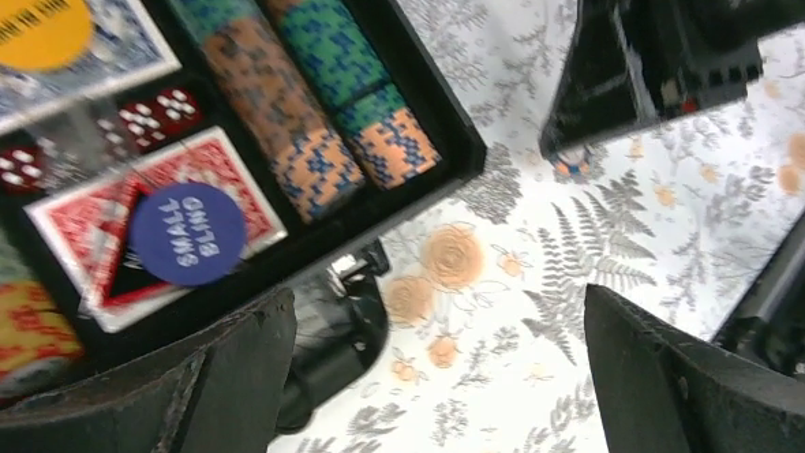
The off-center distance of the yellow button from the gripper centerline is 17 cm left.
To be level with the yellow button, the gripper must still advance 14 cm.
